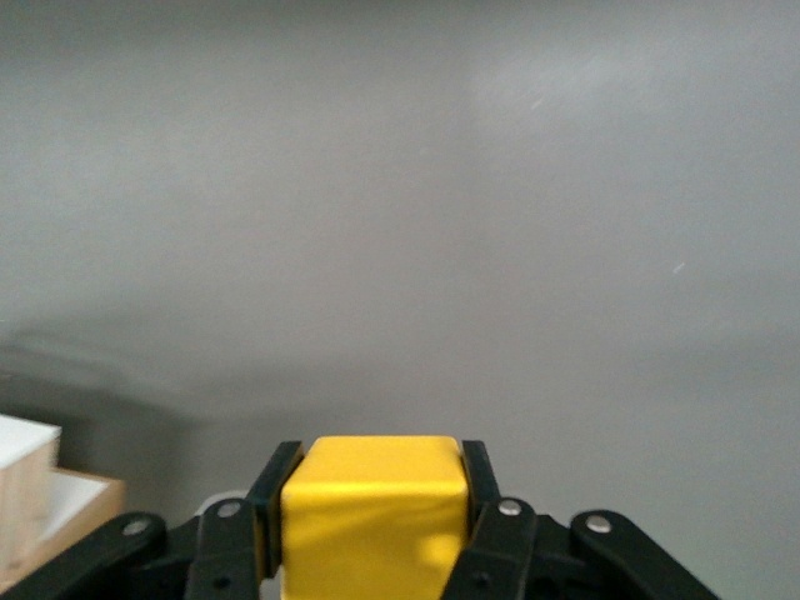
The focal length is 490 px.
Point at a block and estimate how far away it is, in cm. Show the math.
Location: (373, 506)
Endpoints: (281, 518), (466, 518)
Size in the image = 466 - 281 = 185 px
Physical size: about 4.7 cm
Depth = focal length * physical size / size in the image = 490 * 4.7 / 185 = 12.4 cm
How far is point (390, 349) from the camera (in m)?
0.55
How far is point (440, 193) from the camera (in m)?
0.51
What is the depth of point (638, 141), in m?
0.49
